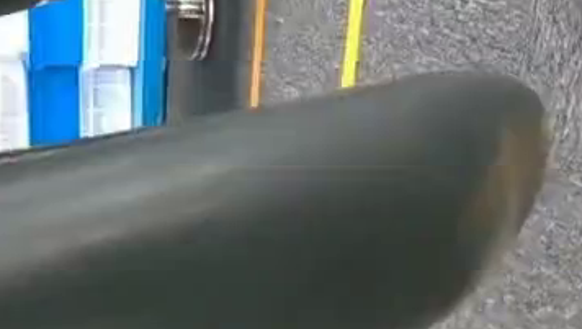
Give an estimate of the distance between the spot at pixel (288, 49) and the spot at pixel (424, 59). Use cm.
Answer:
37.1 cm
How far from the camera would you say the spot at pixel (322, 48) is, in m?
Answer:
1.066 m
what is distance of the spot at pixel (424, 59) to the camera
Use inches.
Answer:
33.3 in
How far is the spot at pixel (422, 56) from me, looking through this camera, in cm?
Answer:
84.9 cm
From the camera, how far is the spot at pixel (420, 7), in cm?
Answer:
84.5 cm
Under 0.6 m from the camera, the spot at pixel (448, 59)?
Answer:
No
